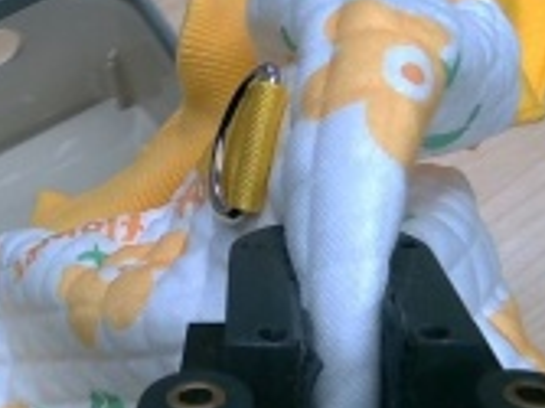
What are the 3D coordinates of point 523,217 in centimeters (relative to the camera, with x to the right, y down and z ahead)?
(12.7, 0.7, 36.2)

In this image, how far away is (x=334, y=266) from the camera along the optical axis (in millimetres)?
87

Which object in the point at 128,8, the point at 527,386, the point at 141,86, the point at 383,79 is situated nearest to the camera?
the point at 527,386

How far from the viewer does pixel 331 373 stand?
0.086m

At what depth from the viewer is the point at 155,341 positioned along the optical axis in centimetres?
13.0

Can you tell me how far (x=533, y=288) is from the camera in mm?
344

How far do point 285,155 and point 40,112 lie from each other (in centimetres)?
29.7

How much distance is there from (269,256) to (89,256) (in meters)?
0.079

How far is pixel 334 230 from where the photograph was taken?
0.289 feet

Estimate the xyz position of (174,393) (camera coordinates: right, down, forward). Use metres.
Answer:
(-0.010, 0.019, 0.072)

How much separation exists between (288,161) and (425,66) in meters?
0.023

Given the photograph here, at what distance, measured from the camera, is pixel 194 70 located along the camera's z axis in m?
0.186

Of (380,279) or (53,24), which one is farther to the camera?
(53,24)

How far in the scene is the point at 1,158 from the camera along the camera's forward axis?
371mm

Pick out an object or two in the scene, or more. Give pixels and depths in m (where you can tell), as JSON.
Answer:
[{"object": "white-and-orange quilted cloth", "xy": [344, 148], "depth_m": 0.090}, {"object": "metal ring", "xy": [213, 181]}]

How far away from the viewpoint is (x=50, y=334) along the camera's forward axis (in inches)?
6.63

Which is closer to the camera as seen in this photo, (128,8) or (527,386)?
(527,386)

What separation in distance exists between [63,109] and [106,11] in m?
0.069
